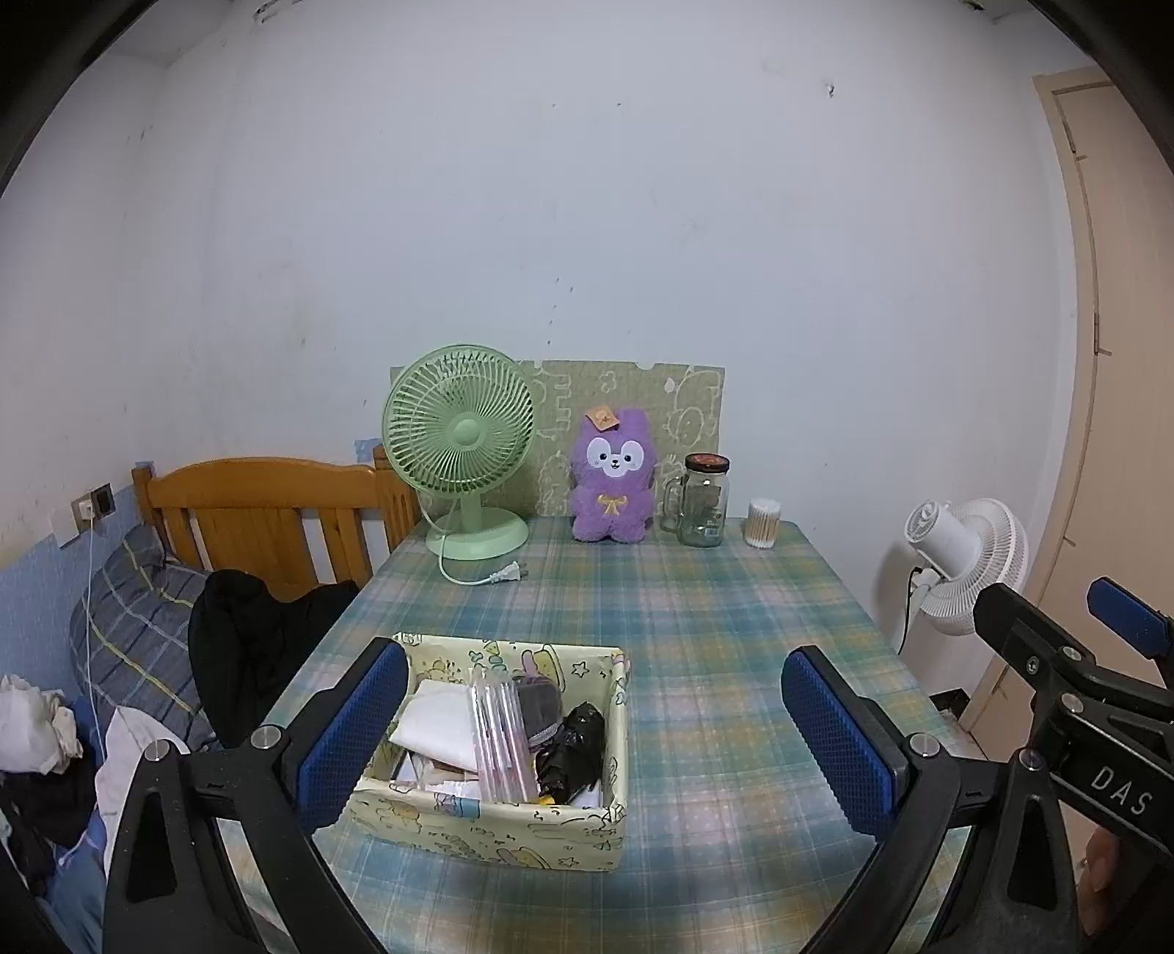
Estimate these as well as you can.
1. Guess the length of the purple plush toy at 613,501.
18.0 cm
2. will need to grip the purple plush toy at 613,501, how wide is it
12.6 cm
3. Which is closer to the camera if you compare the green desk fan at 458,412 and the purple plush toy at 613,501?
The green desk fan
